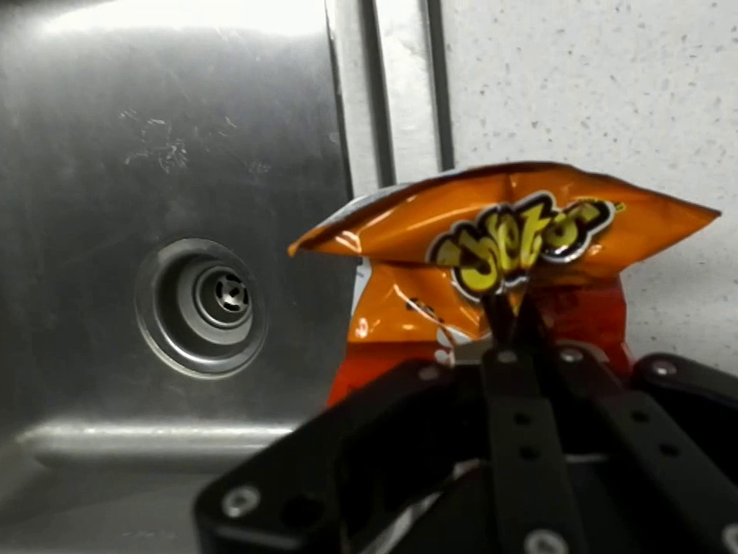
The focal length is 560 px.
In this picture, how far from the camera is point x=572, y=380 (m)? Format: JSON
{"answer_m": 0.112}
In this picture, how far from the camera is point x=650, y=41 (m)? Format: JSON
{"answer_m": 0.227}
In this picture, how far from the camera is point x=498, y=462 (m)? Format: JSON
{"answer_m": 0.084}
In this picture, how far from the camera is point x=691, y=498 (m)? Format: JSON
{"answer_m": 0.074}
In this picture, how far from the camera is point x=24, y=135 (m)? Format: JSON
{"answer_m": 0.462}
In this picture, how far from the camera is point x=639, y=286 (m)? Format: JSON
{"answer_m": 0.249}
